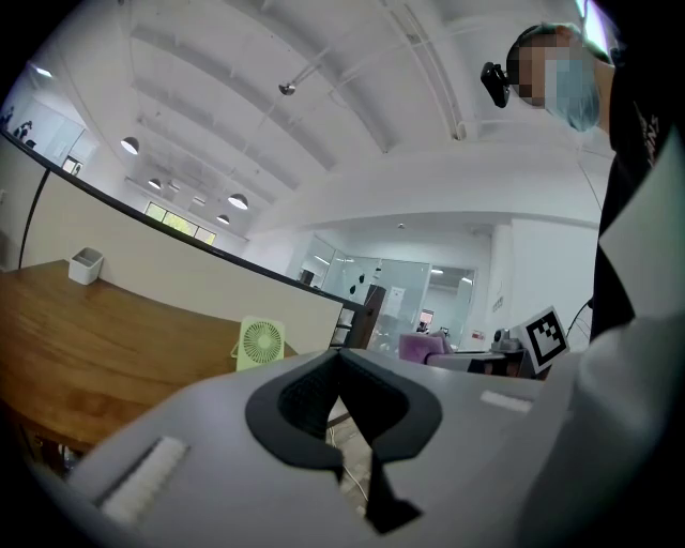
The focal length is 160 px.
sensor-to-point <455, 303> distance: 3.25 m
lens-to-point <238, 161> distance: 3.54 m
further back: point <203, 369> or point <198, 198>: point <198, 198>
distance camera to point <390, 297>: 3.74 m
point-to-point distance point <198, 198>–point <445, 276>: 8.33 m
sensor-to-point <441, 248> distance: 3.24 m
depth at point <445, 276>: 3.43 m
